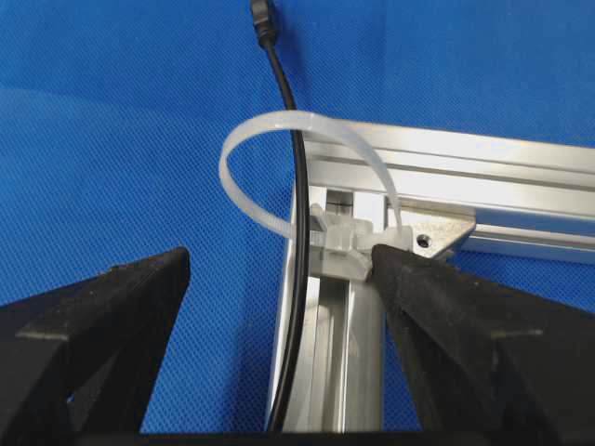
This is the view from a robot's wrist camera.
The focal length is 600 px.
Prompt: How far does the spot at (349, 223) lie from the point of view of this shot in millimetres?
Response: 177 millimetres

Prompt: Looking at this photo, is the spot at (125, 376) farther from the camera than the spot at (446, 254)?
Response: no

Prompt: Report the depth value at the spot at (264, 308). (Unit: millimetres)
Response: 197 millimetres

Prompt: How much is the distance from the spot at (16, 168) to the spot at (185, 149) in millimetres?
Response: 61 millimetres

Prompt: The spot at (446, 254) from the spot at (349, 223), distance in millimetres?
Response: 40 millimetres

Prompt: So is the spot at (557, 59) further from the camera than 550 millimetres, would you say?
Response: no

